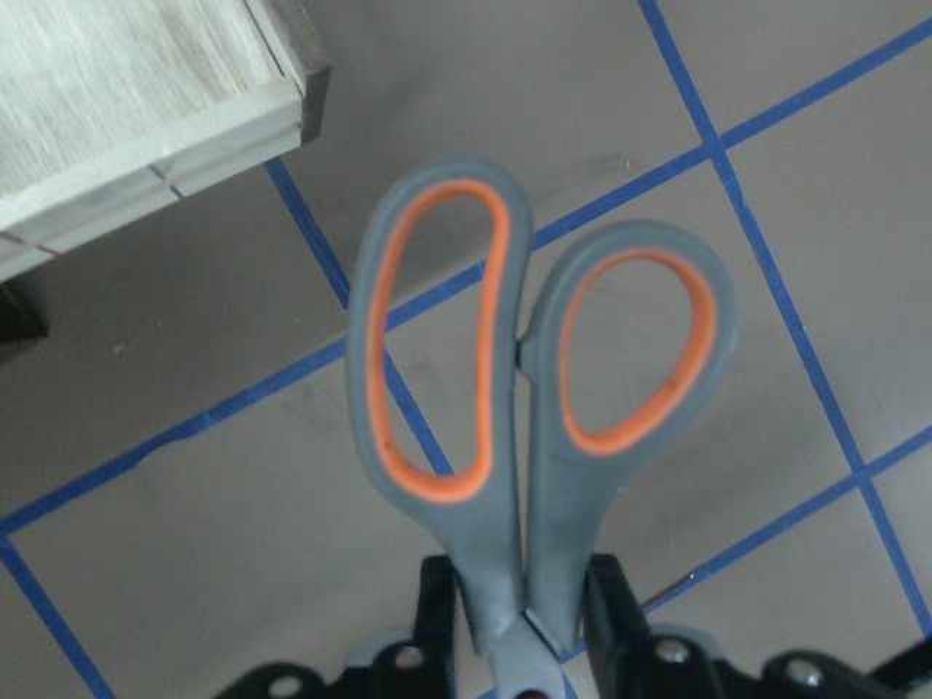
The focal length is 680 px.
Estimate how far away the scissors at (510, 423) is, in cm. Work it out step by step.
True size: about 6.6 cm
Edge pixels: (347, 343), (625, 480)
Size in the image = sqrt((625 - 347)^2 + (480 - 343)^2) = 310 px
Distance = focal length * true size / size in the image = 680 * 6.6 / 310 = 14.5 cm
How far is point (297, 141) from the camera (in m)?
0.286
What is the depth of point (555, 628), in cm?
14.8
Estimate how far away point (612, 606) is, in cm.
13.3
